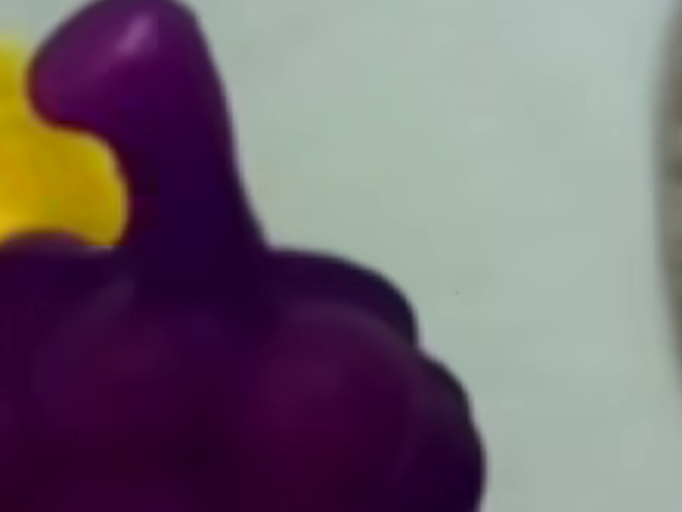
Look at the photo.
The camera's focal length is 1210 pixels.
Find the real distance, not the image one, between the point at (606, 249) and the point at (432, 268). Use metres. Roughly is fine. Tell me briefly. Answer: Roughly 0.05 meters.
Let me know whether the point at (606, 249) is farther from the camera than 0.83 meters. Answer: no
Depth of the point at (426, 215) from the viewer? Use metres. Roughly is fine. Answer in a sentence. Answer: The point at (426, 215) sits about 0.36 meters away.
